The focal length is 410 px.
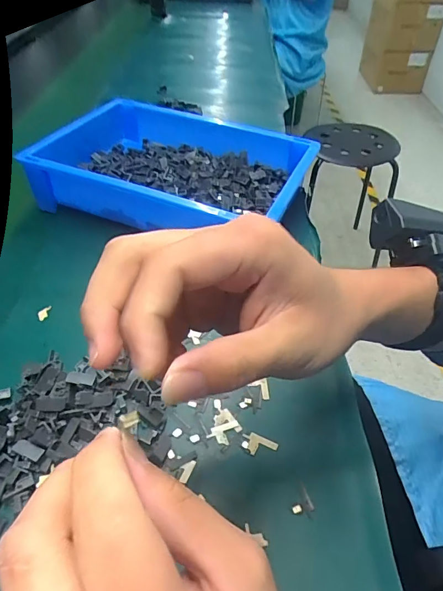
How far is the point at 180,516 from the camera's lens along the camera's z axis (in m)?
0.145

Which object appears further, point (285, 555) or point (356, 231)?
point (356, 231)

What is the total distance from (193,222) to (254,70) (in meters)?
0.611

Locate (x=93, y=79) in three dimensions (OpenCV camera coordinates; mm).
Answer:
(-413, -696, 1319)

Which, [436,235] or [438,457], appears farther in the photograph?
[438,457]

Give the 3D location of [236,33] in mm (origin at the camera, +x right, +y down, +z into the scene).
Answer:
(41, -728, 1135)

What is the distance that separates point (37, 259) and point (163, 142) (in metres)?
0.264

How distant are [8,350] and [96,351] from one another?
24.4cm

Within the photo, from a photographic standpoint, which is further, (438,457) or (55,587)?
(438,457)

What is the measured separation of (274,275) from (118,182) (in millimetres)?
295

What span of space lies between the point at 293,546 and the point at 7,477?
0.645ft

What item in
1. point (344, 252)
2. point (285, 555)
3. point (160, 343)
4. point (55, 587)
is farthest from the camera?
point (344, 252)

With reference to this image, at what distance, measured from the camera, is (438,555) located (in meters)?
0.360

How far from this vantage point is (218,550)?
0.142 meters

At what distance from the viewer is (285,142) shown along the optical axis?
0.519m

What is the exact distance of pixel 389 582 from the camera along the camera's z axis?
0.856 feet

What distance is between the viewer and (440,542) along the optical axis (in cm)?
37.9

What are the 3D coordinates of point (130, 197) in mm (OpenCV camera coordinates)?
(-96, -103, 432)

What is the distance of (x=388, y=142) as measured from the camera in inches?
49.40

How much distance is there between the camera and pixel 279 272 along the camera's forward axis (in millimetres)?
183

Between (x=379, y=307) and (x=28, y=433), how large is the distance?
0.256m

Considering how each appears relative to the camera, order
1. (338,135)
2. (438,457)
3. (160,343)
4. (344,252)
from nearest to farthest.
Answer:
1. (160,343)
2. (438,457)
3. (338,135)
4. (344,252)

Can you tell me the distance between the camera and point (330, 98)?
7.771 feet
